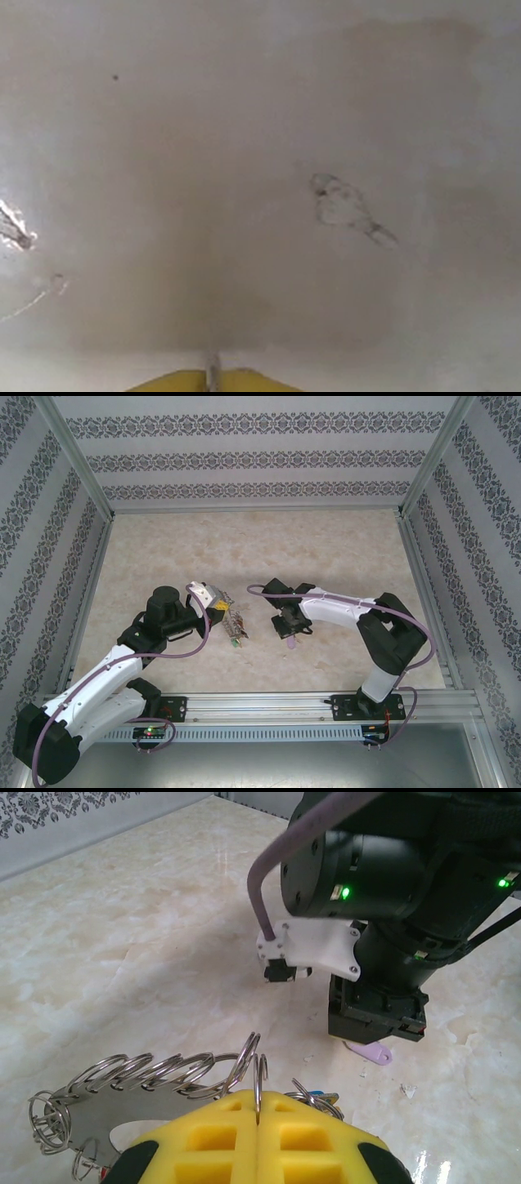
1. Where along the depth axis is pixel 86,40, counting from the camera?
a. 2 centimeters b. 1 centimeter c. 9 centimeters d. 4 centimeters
c
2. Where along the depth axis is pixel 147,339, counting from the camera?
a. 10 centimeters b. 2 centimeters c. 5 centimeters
a
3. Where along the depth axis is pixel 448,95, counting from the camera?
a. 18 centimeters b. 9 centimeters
b
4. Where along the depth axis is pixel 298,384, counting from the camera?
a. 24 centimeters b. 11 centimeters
b
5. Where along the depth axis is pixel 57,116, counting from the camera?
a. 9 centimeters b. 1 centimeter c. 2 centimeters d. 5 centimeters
a
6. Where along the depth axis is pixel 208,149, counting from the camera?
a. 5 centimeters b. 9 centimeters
b
